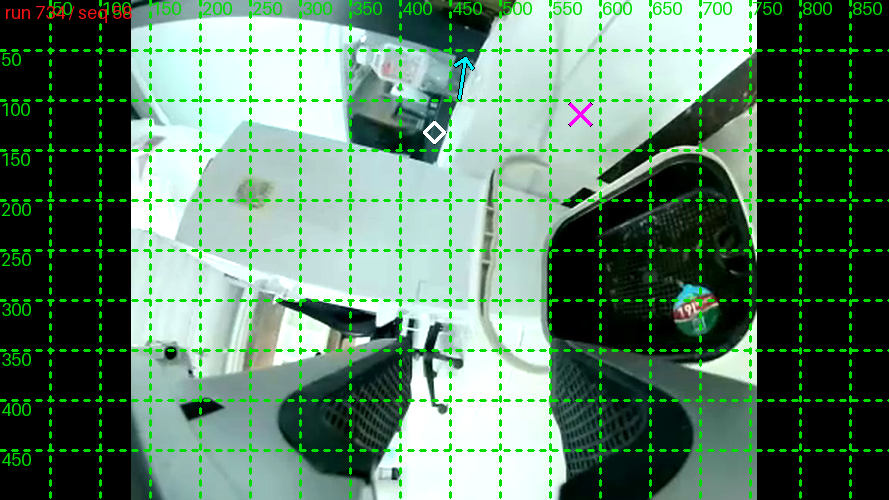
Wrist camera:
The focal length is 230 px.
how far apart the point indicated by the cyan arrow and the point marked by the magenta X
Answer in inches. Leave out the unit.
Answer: 13.2
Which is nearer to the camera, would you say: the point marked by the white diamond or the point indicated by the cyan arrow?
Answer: point indicated by the cyan arrow
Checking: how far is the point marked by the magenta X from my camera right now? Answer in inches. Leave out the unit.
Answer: 11.2
